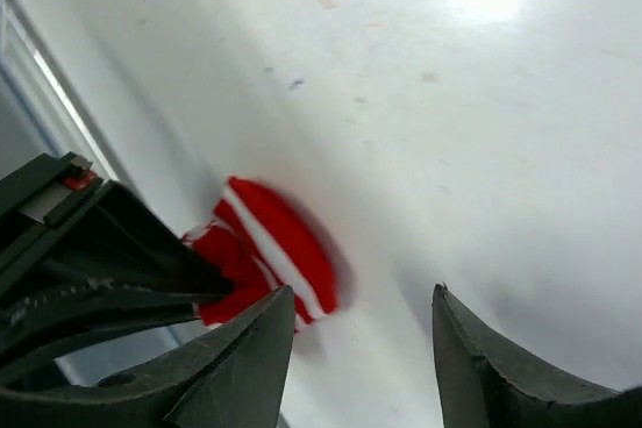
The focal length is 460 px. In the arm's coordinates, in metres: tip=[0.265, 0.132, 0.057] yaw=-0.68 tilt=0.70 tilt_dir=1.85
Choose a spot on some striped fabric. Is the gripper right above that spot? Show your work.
Striped fabric: pixel (261, 244)
Spot straight below the gripper: (432, 241)
Gap right in the image ~ -0.092 m
Gap up in the image ~ -0.025 m
Image right, in the arm's axes = (cos(yaw), sin(yaw)) = (cos(-0.68), sin(-0.68)) = (0.778, -0.629)
Image up, in the arm's axes = (-sin(yaw), cos(yaw)) = (0.629, 0.778)
Move = gap right * image right + gap up * image up = -0.092 * (0.778, -0.629) + (-0.025) * (0.629, 0.778) = (-0.087, 0.038) m
New position = tip + move = (0.265, 0.132) + (-0.087, 0.038) = (0.178, 0.170) m
Length of the move = sqrt((-0.087)**2 + 0.038**2) = 0.095 m
Lined up (within 0.02 m)? 0.095 >= 0.02, so no
